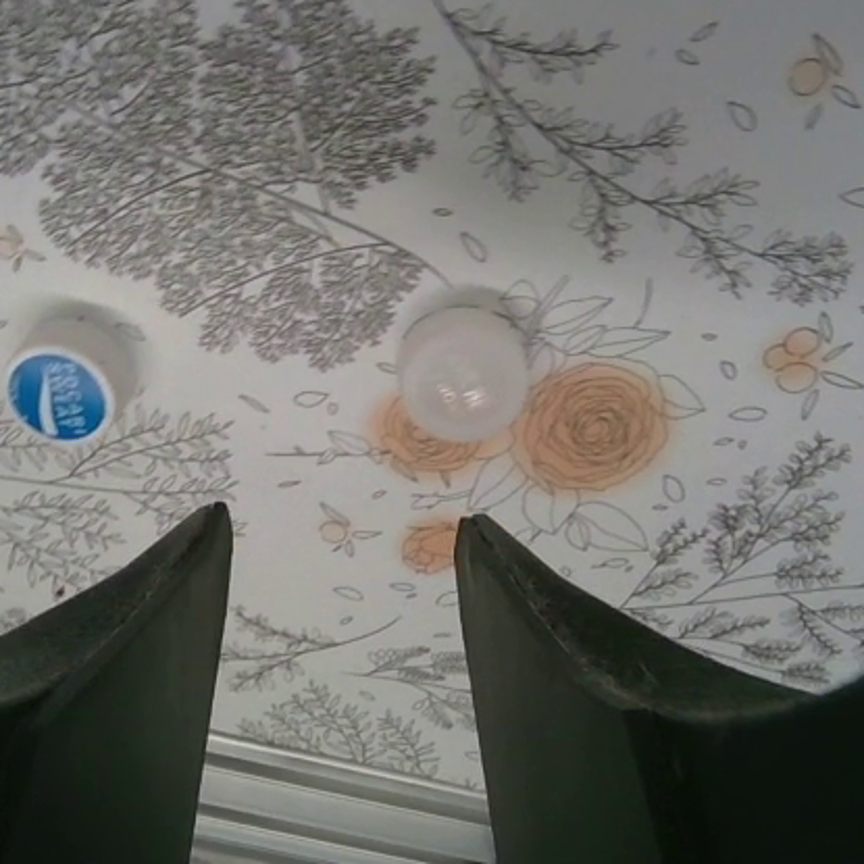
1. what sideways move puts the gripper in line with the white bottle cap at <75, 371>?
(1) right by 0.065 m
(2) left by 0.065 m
2
